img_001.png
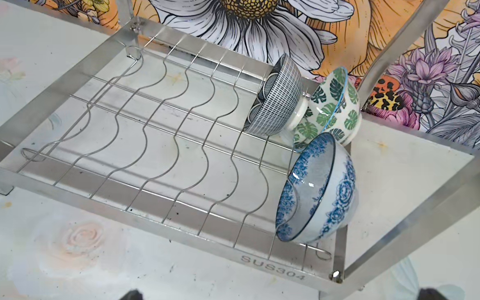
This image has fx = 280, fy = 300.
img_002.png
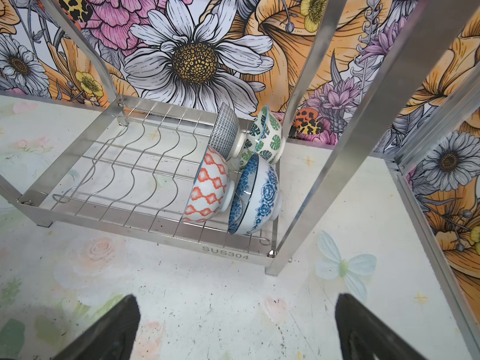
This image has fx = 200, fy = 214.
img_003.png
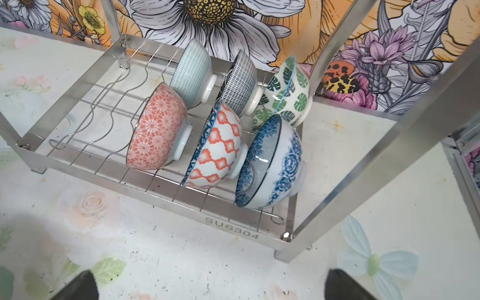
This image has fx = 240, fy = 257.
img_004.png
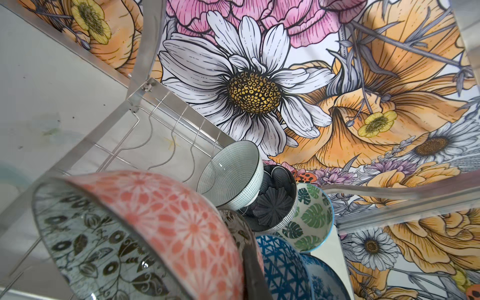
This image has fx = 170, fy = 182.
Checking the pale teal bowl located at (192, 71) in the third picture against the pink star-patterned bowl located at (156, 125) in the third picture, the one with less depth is the pink star-patterned bowl.
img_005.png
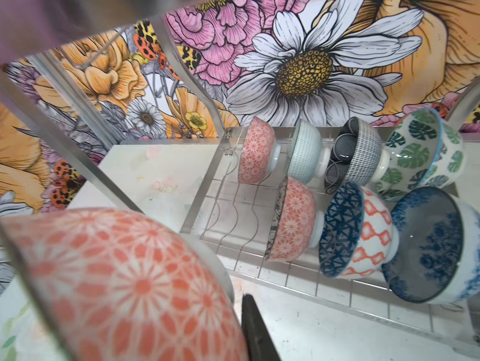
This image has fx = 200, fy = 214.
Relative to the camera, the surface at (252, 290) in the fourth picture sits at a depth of 6 centimetres.
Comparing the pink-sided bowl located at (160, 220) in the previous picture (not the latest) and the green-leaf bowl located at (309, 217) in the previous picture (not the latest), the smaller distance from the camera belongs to the pink-sided bowl.
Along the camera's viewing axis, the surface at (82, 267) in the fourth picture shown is 10 centimetres out.
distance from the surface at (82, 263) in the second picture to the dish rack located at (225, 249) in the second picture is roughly 22 centimetres
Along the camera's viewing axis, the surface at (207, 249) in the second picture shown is 28 centimetres out.
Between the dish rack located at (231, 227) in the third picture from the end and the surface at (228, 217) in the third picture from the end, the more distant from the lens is the surface at (228, 217) in the third picture from the end.
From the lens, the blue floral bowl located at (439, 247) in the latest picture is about 25 centimetres away.
